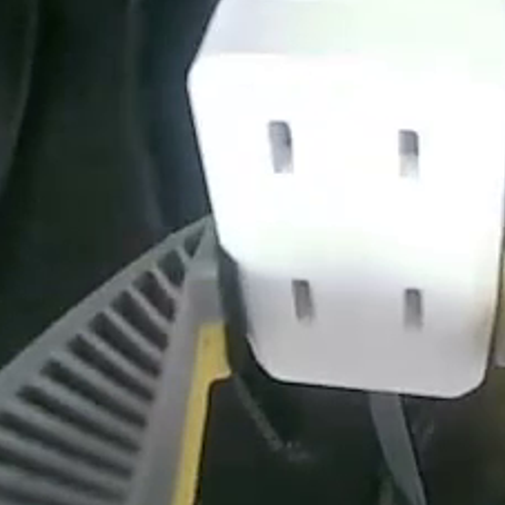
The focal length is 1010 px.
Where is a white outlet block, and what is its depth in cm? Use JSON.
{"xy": [350, 85], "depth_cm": 10.0}
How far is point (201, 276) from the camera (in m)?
0.11
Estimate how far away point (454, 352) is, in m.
0.12
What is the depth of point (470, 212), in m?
0.11
